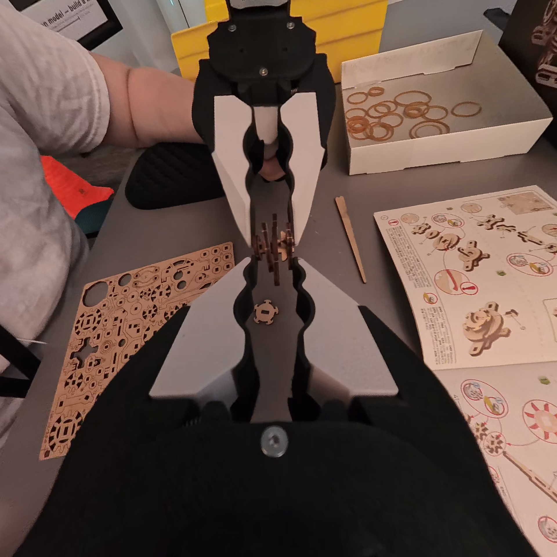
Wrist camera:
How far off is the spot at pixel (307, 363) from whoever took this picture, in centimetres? 7.1 cm
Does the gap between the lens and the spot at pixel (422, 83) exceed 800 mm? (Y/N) N
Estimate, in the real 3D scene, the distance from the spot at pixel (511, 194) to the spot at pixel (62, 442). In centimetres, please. 44.1 cm
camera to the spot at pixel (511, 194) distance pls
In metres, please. 0.211 m
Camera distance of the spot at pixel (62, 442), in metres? 0.191 m
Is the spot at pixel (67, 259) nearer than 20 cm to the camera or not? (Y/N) N
